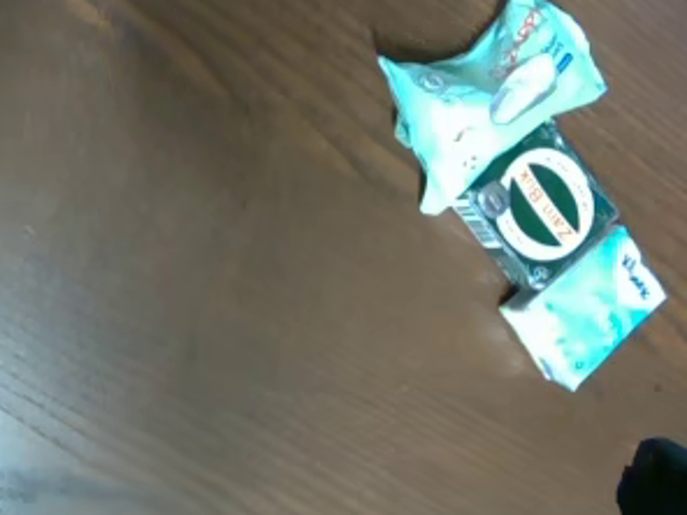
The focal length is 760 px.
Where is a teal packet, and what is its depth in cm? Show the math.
Position in the image: (481, 98)
Opposite edges: (402, 140), (584, 32)
Size in the image = √((584 − 402)² + (140 − 32)²) = 212 px
Actual size ≈ 10.7 cm
Depth = focal length × actual size ÷ size in the image = 760 × 10.7 ÷ 212 = 38.4 cm
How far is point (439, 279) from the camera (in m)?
0.388
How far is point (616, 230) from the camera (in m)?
0.380
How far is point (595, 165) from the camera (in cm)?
41.0
